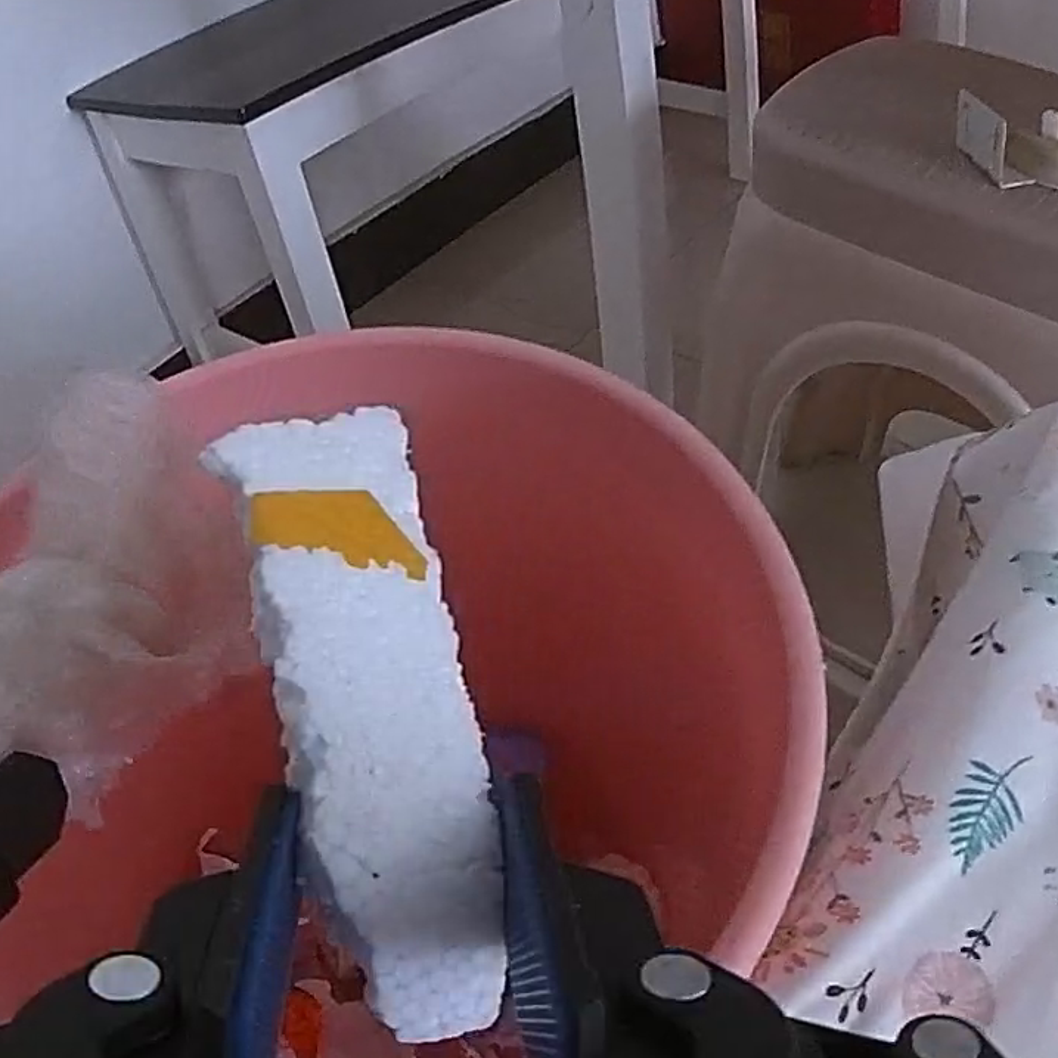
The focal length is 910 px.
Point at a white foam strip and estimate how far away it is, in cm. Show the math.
Position in the image: (377, 720)
Edges: (286, 747), (472, 702)
Size in pixels = √((472 - 286)² + (747 - 702)²) = 191 px
Real size ≈ 2.6 cm
Distance = focal length · real size / size in pixels = 910 · 2.6 / 191 = 12.4 cm
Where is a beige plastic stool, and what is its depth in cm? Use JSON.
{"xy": [967, 233], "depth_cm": 34.0}
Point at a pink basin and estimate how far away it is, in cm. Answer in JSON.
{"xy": [688, 633], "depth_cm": 20.2}
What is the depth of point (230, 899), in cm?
9.3
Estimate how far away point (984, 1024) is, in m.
0.134
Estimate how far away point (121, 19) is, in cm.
79.8
